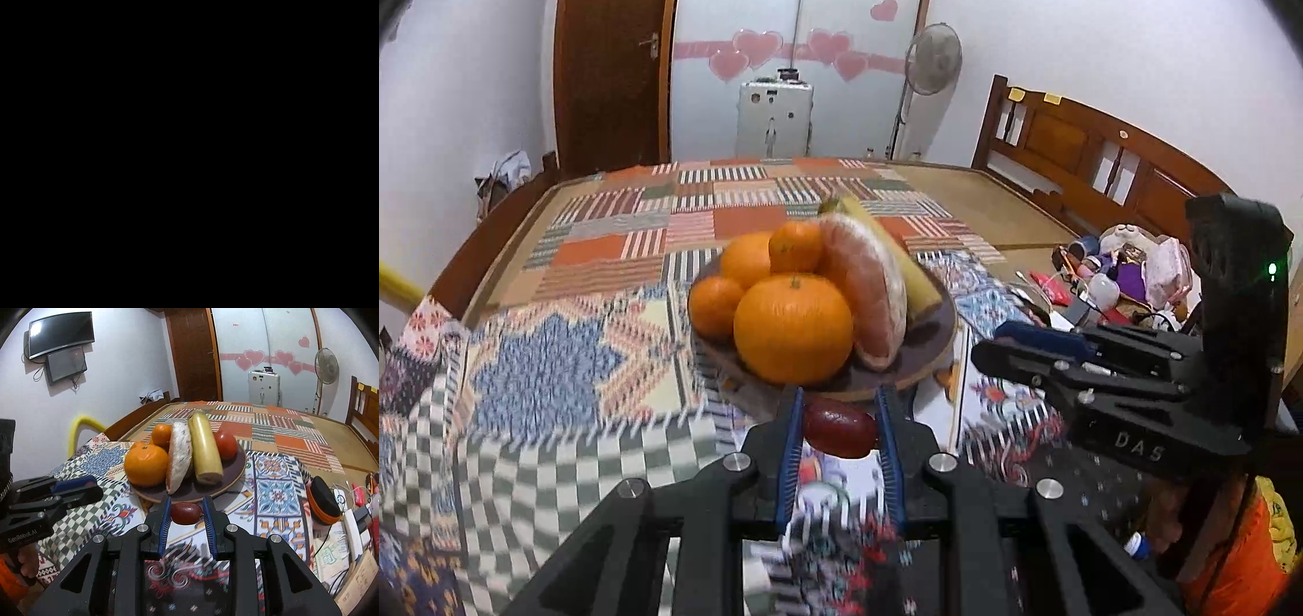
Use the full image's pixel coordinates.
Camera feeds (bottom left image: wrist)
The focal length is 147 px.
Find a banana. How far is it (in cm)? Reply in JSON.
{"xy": [205, 447], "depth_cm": 18.6}
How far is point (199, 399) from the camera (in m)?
2.61
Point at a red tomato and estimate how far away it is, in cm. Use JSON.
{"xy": [225, 444], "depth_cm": 21.4}
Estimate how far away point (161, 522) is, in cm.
8.4
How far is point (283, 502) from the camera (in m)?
0.16
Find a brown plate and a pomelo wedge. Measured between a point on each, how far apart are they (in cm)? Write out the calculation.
Brown plate: at (234, 473), depth ≈ 19.5 cm
Pomelo wedge: at (179, 459), depth ≈ 17.1 cm
Offset across the image ≈ 7.7 cm
Depth offset = 19.5 − 17.1 = 2.4 cm
Total distance = √(offset across the image² + depth offset²) = √(7.7² + 2.4²) = 8.1 cm
